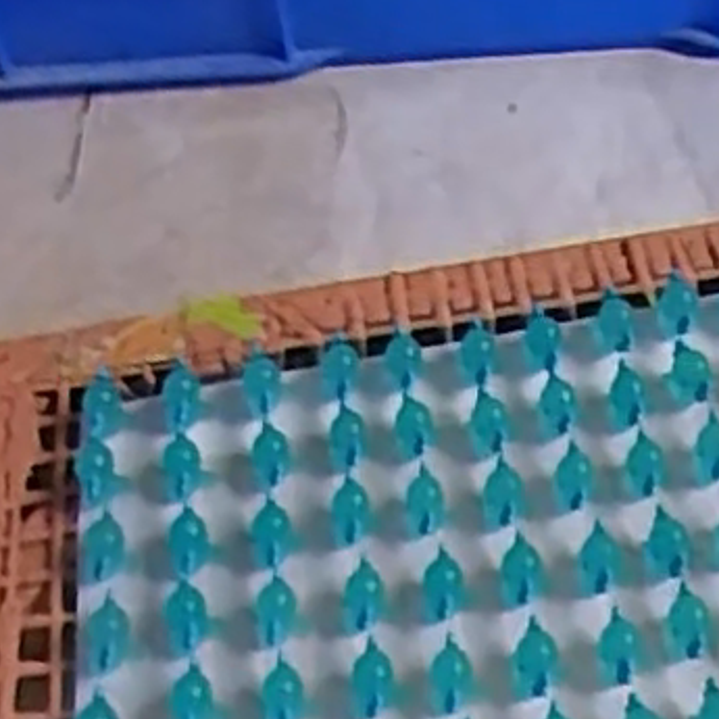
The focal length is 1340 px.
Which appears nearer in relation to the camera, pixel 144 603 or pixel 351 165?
pixel 144 603

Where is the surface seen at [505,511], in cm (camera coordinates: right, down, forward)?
(3.9, 4.0, 35.8)

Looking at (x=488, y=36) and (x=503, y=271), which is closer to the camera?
(x=503, y=271)

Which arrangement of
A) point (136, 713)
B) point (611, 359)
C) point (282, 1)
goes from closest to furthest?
point (136, 713), point (611, 359), point (282, 1)

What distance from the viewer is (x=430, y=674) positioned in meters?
0.340

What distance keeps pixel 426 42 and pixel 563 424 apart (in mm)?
228

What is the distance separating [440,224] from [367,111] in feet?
0.195

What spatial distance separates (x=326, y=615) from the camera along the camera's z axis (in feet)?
1.159

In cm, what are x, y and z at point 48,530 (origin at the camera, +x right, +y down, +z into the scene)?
(-8.4, 4.6, 37.3)

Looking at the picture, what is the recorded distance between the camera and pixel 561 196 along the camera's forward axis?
511 mm

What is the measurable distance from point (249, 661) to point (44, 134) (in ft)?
0.915

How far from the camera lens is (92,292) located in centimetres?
49.6

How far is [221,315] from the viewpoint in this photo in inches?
16.20

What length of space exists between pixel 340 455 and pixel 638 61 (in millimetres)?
251

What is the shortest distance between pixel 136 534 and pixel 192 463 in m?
0.025

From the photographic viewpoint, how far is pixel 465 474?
14.81 inches

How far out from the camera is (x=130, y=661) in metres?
0.348

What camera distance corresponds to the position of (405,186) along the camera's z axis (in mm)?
522

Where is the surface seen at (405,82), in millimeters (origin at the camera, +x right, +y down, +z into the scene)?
(19, -115, 549)

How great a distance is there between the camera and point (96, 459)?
36.6 cm

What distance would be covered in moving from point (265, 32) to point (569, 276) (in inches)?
7.71

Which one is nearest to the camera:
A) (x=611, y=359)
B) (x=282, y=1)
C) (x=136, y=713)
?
(x=136, y=713)
